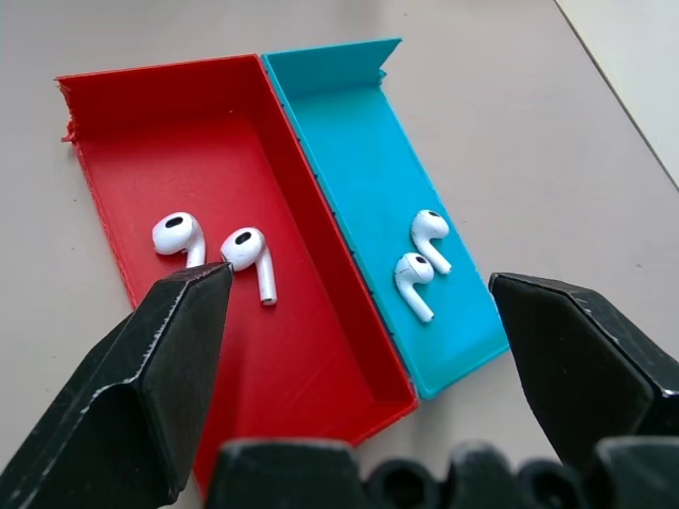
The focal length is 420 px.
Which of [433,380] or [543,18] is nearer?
[433,380]

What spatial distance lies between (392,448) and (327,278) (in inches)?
2.73

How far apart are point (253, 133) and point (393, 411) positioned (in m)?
0.127

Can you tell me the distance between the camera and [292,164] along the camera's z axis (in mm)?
163

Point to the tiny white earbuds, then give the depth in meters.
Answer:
(242, 246), 0.152 meters

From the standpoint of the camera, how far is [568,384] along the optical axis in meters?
0.076

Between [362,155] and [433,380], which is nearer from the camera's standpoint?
[433,380]

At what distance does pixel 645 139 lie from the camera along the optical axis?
293mm

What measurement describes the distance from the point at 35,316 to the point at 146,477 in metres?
0.102

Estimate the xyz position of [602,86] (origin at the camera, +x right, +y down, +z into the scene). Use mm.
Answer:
(195, -121, 300)

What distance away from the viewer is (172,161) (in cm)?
16.8

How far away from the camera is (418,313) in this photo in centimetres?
17.7

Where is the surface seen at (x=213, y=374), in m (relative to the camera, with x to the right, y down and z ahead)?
(-0.026, 0.026, 0.091)

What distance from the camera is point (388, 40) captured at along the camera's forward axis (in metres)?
0.192

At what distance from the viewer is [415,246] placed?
0.192m

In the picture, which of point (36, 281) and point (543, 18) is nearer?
point (36, 281)

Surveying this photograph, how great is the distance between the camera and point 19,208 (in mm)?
147

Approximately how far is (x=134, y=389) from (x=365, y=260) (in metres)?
0.132
